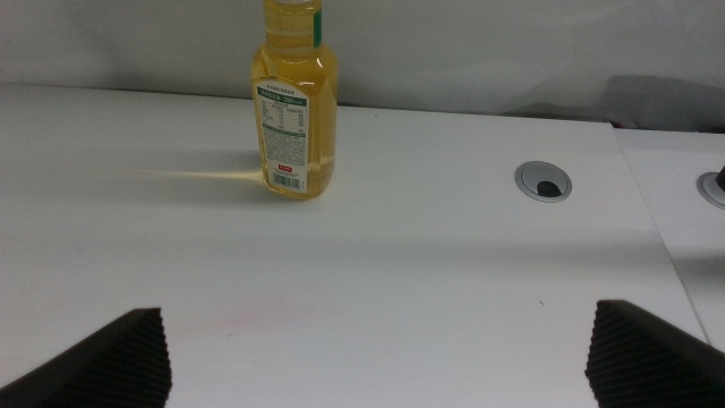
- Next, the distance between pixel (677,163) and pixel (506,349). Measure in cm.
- Approx. 33.7 cm.
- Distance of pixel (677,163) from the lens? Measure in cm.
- Approx. 56.7 cm.
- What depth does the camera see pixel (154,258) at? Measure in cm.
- Approx. 41.9 cm.
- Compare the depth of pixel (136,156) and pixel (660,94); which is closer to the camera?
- Pixel (136,156).
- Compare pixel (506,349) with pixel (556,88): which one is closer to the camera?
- Pixel (506,349).
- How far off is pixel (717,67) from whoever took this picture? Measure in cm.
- Approx. 58.7 cm.
